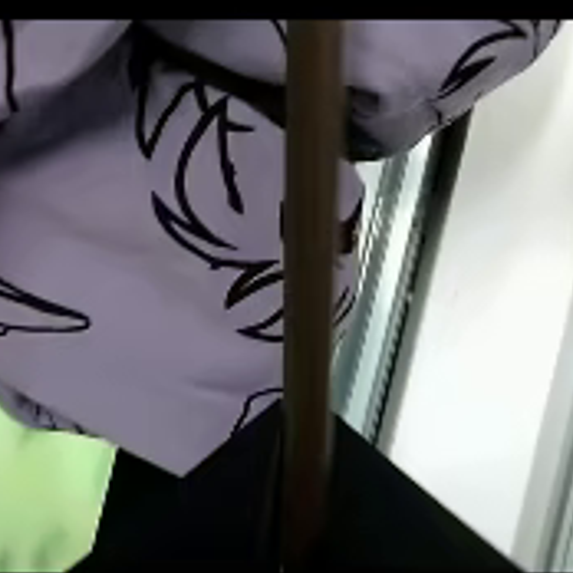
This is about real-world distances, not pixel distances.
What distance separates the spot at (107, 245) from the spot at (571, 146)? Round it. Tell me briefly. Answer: 19 cm
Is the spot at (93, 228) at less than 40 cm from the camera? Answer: Yep
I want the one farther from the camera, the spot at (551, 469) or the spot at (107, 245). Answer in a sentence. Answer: The spot at (551, 469) is deeper.
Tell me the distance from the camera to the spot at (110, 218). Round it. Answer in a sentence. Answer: The camera is 23 cm from the spot at (110, 218).
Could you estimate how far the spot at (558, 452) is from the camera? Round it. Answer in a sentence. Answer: That's 32 cm.
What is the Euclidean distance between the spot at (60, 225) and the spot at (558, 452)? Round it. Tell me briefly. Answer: 22 cm
